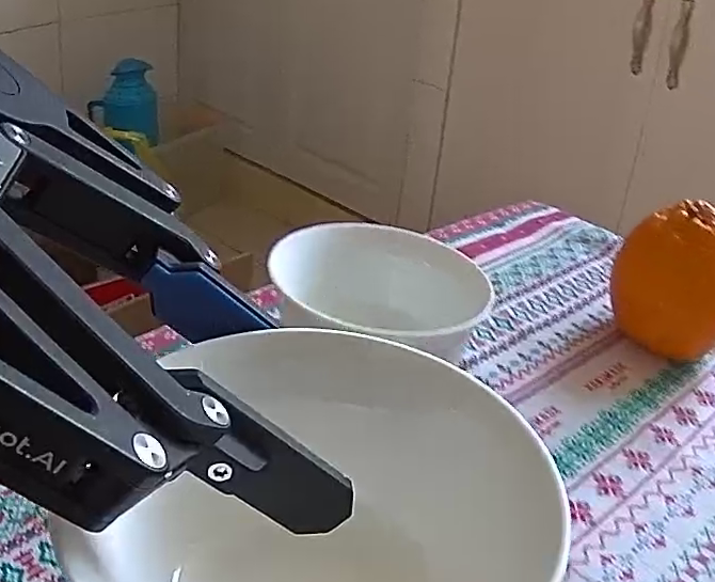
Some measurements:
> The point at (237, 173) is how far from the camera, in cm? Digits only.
186.5
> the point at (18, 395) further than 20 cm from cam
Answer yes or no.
no
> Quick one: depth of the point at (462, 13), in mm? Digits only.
1308
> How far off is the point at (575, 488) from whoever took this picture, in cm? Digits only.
34.7
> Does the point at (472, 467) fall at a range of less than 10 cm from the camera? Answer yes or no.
no
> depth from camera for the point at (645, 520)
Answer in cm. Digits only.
33.4
